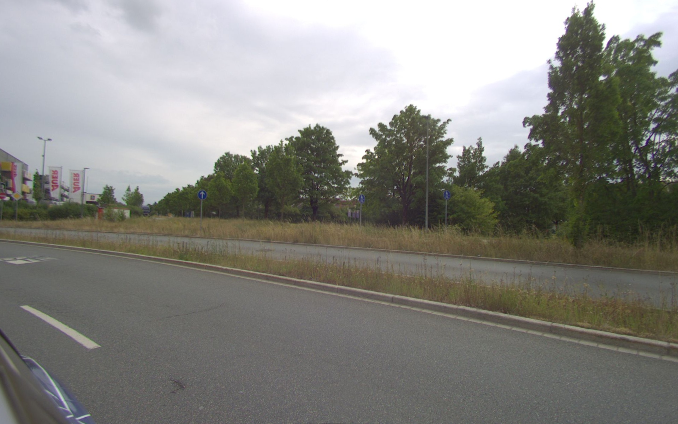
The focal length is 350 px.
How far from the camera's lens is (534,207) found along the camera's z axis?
42.4 metres

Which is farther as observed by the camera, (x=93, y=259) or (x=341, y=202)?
(x=341, y=202)

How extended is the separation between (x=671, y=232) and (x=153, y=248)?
19.0 meters

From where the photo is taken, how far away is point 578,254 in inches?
413

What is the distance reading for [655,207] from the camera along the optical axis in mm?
13822

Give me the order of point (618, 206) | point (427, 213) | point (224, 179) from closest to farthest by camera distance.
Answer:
point (618, 206) < point (427, 213) < point (224, 179)

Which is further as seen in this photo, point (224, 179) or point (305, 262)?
point (224, 179)

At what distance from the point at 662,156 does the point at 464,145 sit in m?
29.7

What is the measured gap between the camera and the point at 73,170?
163 feet

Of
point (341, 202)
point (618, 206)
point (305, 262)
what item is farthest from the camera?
point (341, 202)

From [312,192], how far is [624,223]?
2645 cm

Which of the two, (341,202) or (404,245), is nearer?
(404,245)

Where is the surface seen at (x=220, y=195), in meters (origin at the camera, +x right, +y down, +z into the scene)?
(-17.23, -2.29, 53.41)

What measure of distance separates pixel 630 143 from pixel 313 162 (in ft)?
98.9

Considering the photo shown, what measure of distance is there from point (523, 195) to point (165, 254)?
1761 inches

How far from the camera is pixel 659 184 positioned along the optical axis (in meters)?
13.7

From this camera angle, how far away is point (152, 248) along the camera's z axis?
497 inches

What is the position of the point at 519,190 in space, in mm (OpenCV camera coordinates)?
(23165, -2472, 43816)

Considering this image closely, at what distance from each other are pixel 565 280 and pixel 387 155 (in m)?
21.4

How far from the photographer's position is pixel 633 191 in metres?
14.7

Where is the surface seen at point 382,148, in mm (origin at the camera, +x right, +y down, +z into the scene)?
(3871, -4820, 27890)

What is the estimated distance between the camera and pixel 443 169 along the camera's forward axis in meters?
26.9

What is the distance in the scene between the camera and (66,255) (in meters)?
12.0
